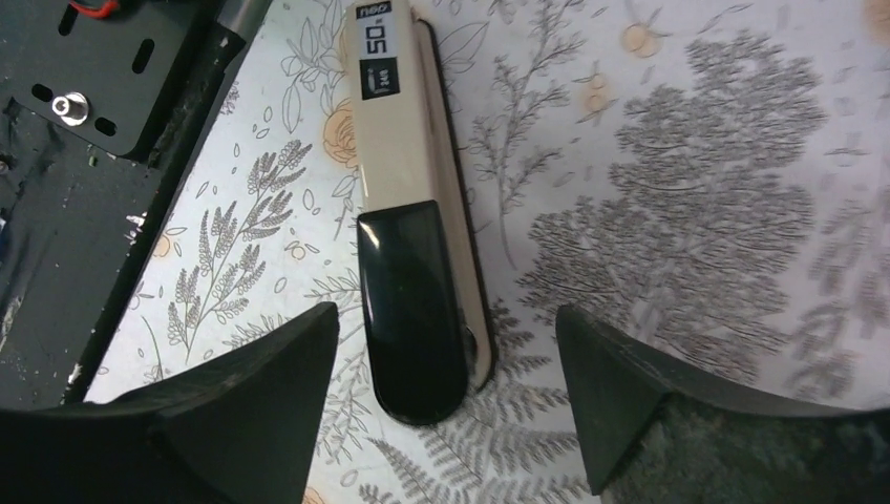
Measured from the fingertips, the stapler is 2 centimetres away.
